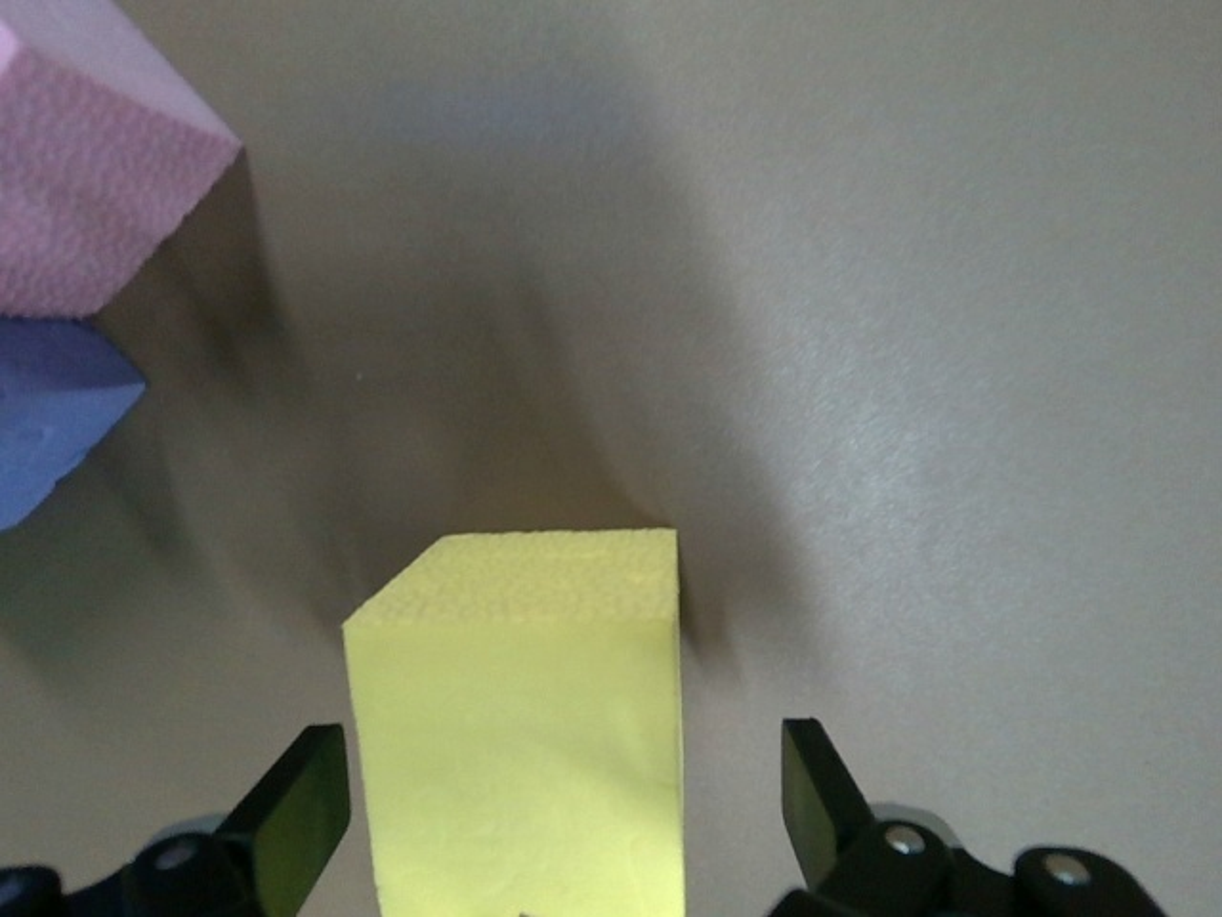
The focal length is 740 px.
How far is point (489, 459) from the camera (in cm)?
18.1
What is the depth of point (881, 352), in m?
0.169
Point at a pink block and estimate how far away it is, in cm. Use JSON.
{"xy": [111, 148], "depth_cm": 14.7}
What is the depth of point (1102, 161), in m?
0.158
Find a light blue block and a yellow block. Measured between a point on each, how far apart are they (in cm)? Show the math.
Light blue block: at (69, 386), depth ~ 16.3 cm
Yellow block: at (516, 660), depth ~ 12.6 cm
Offset in the image plane ~ 11.6 cm
Depth offset = 16.3 - 12.6 = 3.7 cm
Distance = sqrt(offset in the image plane**2 + depth offset**2) = sqrt(11.6**2 + 3.7**2) = 12.2 cm
